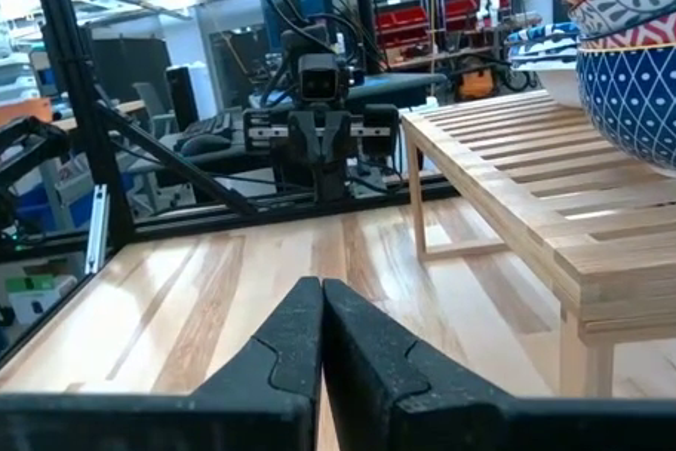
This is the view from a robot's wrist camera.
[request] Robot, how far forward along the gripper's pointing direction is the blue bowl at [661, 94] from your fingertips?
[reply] Roughly 11 centimeters ahead of the tips.
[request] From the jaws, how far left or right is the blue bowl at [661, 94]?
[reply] Maybe 15 centimeters to the right.
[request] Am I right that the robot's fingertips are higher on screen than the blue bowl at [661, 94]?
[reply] No.
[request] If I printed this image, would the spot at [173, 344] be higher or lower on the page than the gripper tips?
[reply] The spot at [173, 344] is lower in the image.
